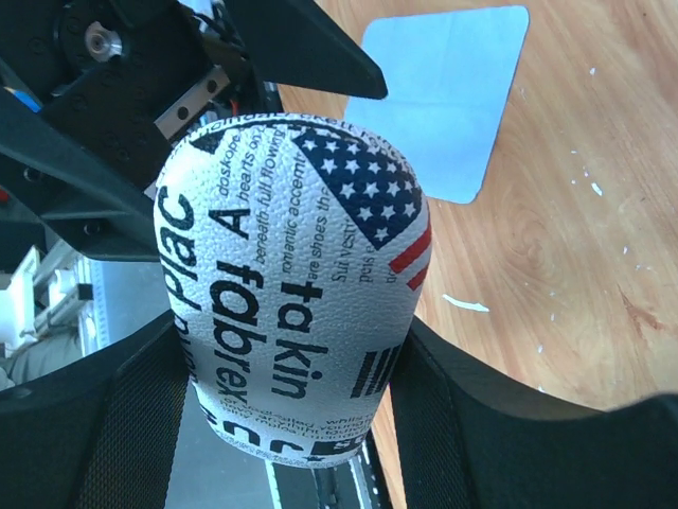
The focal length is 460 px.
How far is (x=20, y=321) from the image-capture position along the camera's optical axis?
88.4 cm

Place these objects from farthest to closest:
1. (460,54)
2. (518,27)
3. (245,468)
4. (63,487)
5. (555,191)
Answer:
(245,468) → (460,54) → (518,27) → (555,191) → (63,487)

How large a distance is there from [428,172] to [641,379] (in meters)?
0.18

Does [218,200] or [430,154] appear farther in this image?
[430,154]

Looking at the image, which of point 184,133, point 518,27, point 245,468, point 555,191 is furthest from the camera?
point 245,468

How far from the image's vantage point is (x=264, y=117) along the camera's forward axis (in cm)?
8.7

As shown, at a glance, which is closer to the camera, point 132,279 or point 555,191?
point 555,191

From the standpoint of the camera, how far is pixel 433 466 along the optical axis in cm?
9.1

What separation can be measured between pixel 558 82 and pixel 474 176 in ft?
0.25

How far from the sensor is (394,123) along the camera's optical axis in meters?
0.37

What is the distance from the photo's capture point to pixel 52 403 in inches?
2.55

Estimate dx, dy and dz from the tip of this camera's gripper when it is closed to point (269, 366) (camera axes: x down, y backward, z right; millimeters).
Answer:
(8, 41, 0)

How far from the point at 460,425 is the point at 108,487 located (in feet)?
0.21

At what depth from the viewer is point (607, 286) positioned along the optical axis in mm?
267

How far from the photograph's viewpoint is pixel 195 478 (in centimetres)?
51.7

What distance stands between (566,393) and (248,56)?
10.07 inches

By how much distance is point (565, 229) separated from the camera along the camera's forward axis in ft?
0.93

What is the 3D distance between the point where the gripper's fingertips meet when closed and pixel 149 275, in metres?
0.54

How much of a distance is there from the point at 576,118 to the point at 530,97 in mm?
33

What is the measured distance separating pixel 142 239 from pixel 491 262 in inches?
9.02

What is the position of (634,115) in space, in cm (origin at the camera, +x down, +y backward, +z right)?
(-7.8, -26.3, 16.4)

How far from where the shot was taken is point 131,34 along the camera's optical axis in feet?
0.58

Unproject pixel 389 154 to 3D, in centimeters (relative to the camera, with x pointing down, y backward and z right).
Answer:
(-1.9, -8.7, 0.9)

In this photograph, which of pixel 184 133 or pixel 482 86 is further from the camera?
pixel 482 86

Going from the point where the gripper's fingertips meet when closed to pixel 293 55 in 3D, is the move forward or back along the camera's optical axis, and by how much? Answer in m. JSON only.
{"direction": "forward", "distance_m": 0.036}

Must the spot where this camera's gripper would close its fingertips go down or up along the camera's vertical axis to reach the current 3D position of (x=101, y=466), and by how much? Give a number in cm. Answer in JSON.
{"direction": "down", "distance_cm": 1.8}

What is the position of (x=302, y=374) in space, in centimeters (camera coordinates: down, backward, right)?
(2.8, -10.7, -0.9)
